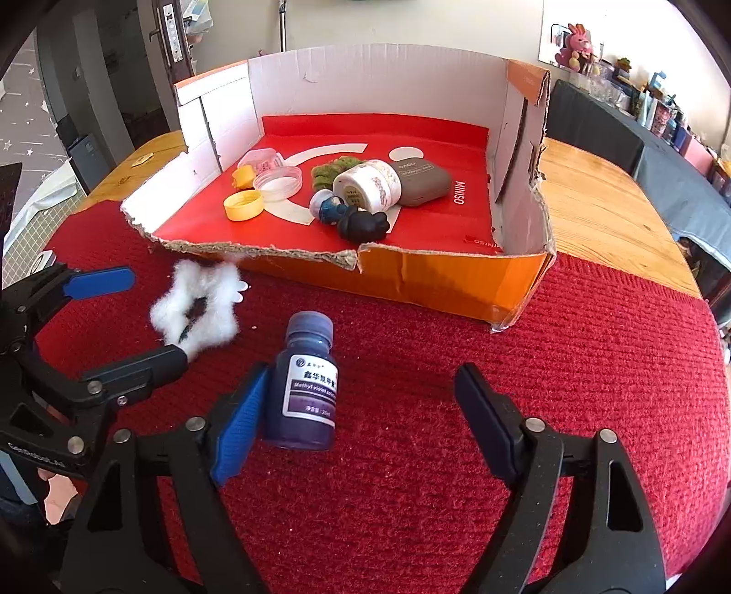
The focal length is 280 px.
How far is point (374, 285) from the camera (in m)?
0.130
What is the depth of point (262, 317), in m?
0.147
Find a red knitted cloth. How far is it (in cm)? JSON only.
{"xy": [397, 510], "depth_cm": 8.8}
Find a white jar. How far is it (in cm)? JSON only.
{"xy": [369, 186], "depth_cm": 15.7}
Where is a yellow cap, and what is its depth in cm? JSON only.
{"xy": [245, 205], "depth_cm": 18.1}
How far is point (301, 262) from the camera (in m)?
0.122
